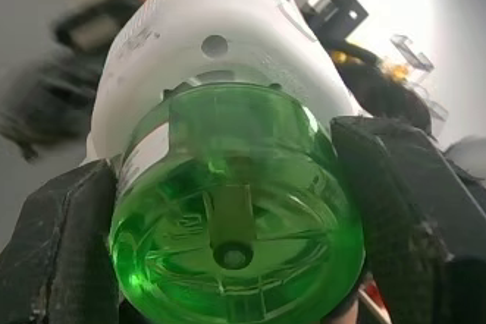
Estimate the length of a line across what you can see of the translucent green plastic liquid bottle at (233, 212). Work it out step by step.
Physical size ≈ 3.9 cm
Edge pixels: (115, 212), (356, 212)
Apparent size = 356 - 115 = 241 px
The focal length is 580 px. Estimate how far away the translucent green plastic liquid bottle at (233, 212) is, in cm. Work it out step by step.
Distance from the camera = focal length * physical size / apparent size = 580 * 3.9 / 241 = 9.4 cm
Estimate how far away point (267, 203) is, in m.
0.093
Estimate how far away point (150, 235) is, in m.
0.096
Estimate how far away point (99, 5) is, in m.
0.248
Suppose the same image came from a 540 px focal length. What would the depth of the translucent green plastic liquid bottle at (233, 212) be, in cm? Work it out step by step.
Distance from the camera = focal length * physical size / apparent size = 540 * 3.9 / 241 = 8.7 cm
